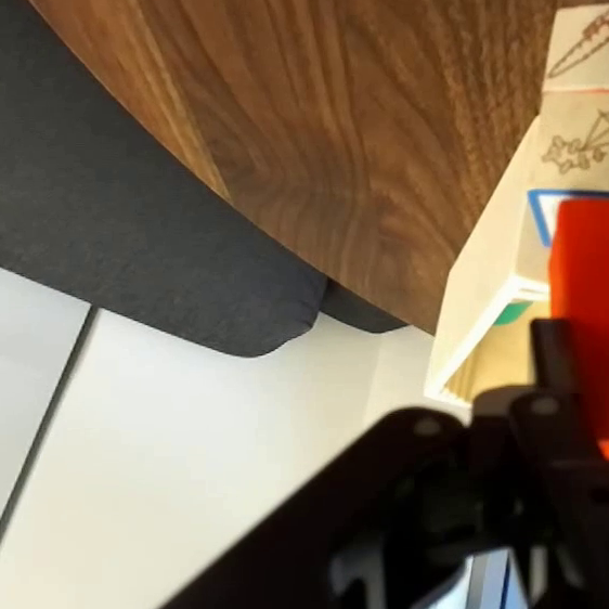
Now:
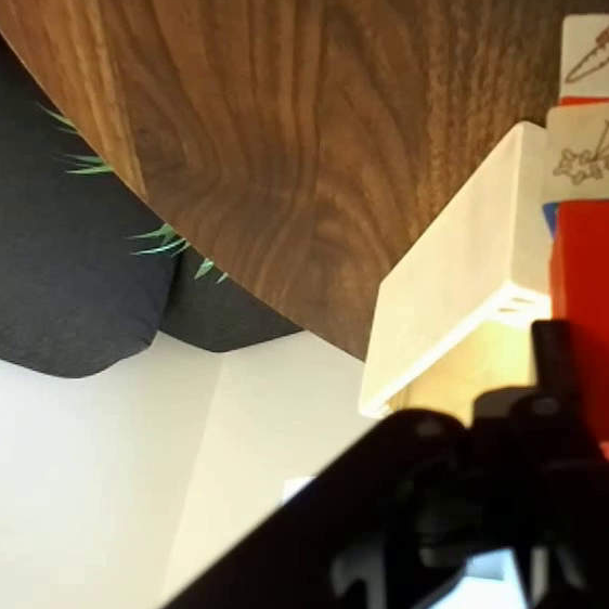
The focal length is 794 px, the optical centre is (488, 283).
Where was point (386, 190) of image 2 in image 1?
[433, 184]
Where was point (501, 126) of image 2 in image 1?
[523, 119]
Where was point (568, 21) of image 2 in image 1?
[559, 15]
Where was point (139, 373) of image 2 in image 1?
[305, 353]
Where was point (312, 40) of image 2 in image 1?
[334, 51]
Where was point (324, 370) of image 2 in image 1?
hidden
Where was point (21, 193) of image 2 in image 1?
[195, 192]
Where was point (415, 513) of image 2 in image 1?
on the gripper
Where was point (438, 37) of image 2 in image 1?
[444, 39]
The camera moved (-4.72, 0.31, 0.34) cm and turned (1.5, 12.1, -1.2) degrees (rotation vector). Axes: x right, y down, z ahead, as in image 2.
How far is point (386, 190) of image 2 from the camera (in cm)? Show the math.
Same point in image 1: (433, 184)
Lens distortion: small
Without the rotation = (433, 184) rotated by (-1.5, -12.1, 1.2) degrees = (262, 199)
Parallax in x = 262 - 386 = -124 px
Pixels from centre = 262 - 488 = -226 px
Depth = (focal length * move right - pixels from centre * move ahead) / parallax = (794 * (-4.72) - (-226) * 0.34) / (-124) = (-3747.68 - (-76.84)) / (-124) = -3670.84 / (-124) = 29.6 cm
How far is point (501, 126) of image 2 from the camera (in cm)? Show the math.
Same point in image 1: (523, 119)
Lens distortion: small
Without the rotation = (523, 119) rotated by (-1.5, -12.1, 1.2) degrees = (358, 138)
Parallax in x = 358 - 501 = -143 px
Pixels from centre = 358 - 488 = -130 px
Depth = (focal length * move right - pixels from centre * move ahead) / parallax = (794 * (-4.72) - (-130) * 0.34) / (-143) = (-3747.68 - (-44.2)) / (-143) = -3703.48 / (-143) = 25.9 cm
